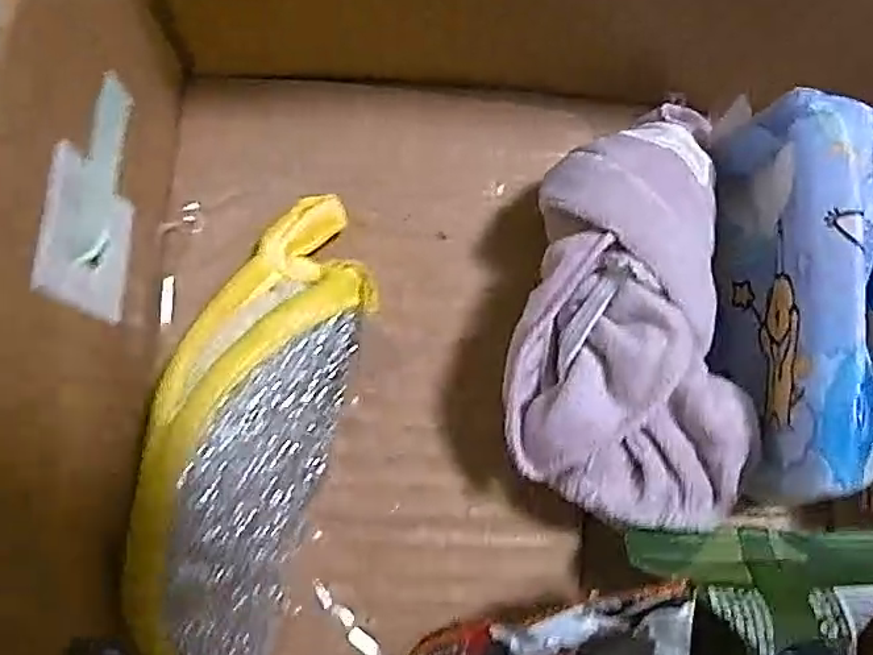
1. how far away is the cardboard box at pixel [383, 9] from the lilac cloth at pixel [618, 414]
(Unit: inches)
4.7
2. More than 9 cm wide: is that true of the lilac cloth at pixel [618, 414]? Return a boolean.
false
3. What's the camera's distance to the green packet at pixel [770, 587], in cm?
18.0
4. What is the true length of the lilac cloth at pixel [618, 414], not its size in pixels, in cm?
9.2
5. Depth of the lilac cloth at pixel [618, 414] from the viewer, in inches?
7.4
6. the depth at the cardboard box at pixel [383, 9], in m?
0.193
